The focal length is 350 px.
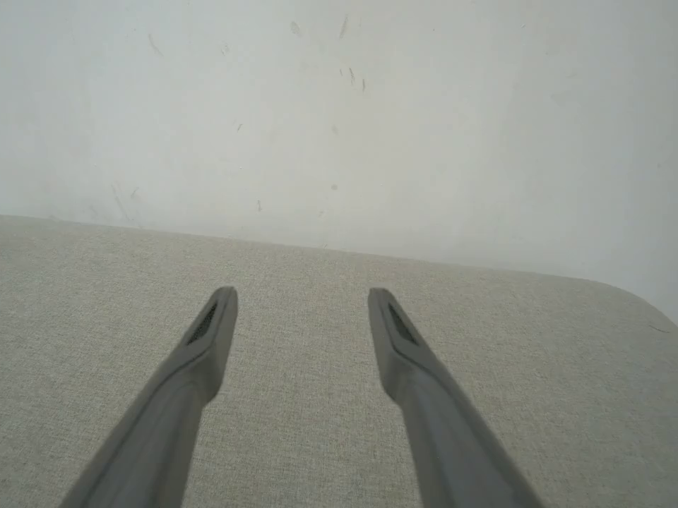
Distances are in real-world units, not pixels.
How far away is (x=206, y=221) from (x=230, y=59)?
0.880 feet

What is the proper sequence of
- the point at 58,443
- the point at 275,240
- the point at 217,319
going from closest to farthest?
the point at 217,319, the point at 58,443, the point at 275,240

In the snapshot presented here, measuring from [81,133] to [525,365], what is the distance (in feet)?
2.249

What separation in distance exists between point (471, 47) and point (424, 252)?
0.307m

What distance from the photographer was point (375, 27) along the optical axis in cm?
43.9

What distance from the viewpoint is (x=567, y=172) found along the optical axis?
1.732ft

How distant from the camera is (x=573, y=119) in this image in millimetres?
489

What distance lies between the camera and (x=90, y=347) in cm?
26.1

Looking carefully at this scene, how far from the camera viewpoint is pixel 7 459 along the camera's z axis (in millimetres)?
186

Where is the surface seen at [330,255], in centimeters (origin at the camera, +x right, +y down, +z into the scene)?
(-1.4, 0.2, 45.4)

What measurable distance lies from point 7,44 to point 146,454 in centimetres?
70.2

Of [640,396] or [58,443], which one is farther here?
[640,396]

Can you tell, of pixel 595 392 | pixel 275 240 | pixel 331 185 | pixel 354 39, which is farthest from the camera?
pixel 275 240

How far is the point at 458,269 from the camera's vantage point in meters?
0.466

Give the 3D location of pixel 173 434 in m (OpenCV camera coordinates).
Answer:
(-0.032, 0.035, 0.063)

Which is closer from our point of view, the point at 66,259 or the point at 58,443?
the point at 58,443

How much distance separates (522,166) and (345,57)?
0.296 metres

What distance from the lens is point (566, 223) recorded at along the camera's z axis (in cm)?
57.3

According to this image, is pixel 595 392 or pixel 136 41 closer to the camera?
pixel 595 392

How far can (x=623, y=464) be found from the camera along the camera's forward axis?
9.88 inches

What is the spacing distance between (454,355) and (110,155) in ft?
1.937

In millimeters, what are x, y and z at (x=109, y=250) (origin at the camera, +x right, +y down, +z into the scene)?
(-279, -5, 396)

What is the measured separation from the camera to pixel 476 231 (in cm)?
58.8
